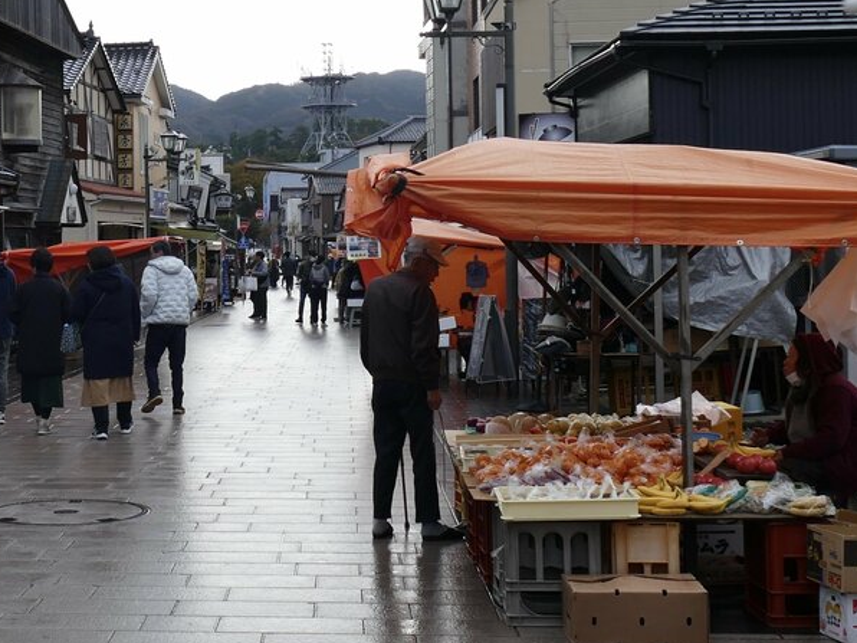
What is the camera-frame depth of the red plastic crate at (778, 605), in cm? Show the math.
Edges: (747, 607), (818, 609)
Actual size parallel to the image plane: about 35.2 cm
Apparent size = sqrt((818 - 747)^2 + (609 - 607)^2) = 71 px
Focal length: about 1310 px
Distance = focal length * actual size / apparent size = 1310 * 35.2 / 71 = 649.5 cm
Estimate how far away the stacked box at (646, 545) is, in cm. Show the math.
Edges: (611, 548), (680, 548)
Actual size parallel to the image plane: about 35.1 cm
Apparent size = 680 - 611 = 69 px
Distance = focal length * actual size / apparent size = 1310 * 35.1 / 69 = 666.4 cm
